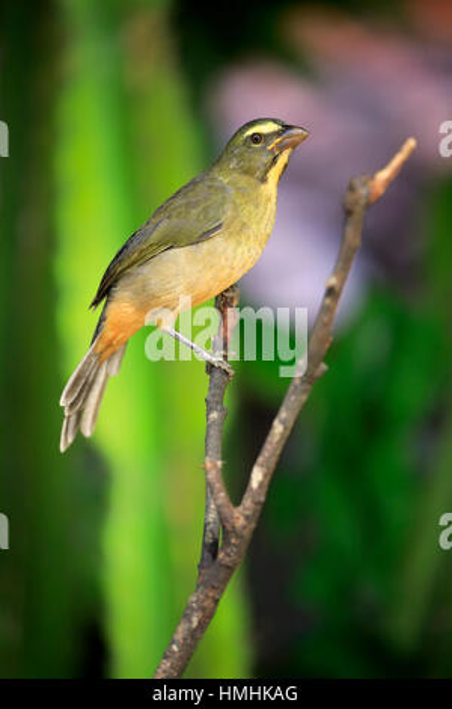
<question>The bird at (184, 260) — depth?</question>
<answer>Approx. 71.1 cm.</answer>
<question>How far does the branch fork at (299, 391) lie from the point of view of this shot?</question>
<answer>Approx. 66.1 cm.</answer>
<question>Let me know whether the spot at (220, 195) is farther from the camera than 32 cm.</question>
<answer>Yes.</answer>
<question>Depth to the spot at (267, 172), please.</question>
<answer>Approx. 72.8 cm.</answer>
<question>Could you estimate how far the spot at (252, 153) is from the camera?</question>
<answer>Approx. 73.0 cm.</answer>
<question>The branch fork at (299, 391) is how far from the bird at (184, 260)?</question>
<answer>Approx. 9.6 cm.</answer>
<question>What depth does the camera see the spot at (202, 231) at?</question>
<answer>Approx. 71.9 cm.</answer>
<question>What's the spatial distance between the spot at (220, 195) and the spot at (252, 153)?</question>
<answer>Approx. 2.7 cm.</answer>
